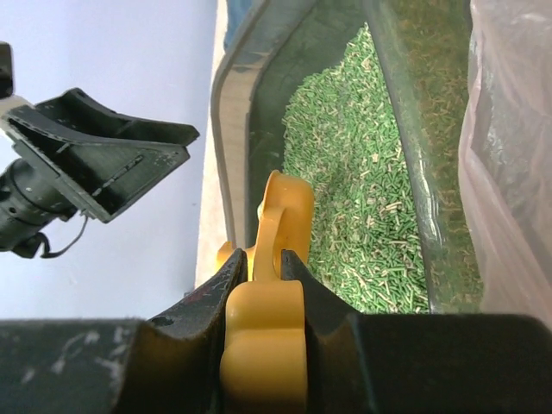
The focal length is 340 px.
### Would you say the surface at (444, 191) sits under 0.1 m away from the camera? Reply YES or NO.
NO

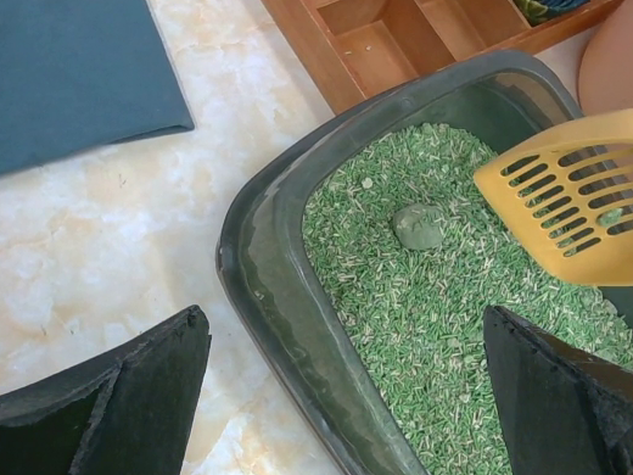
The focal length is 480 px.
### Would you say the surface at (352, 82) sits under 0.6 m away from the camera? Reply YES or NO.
YES

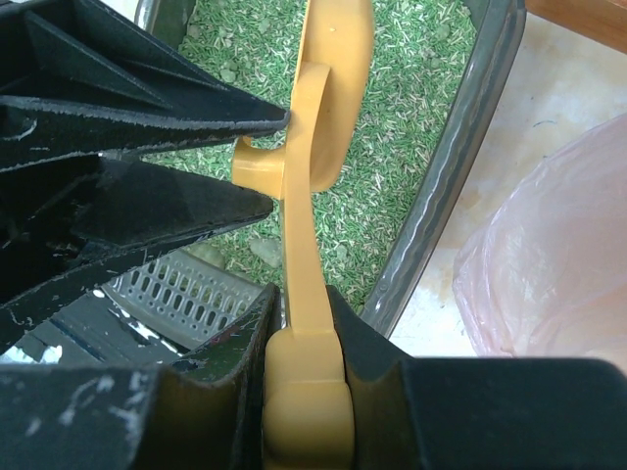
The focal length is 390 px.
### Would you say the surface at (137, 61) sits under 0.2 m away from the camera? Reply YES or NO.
YES

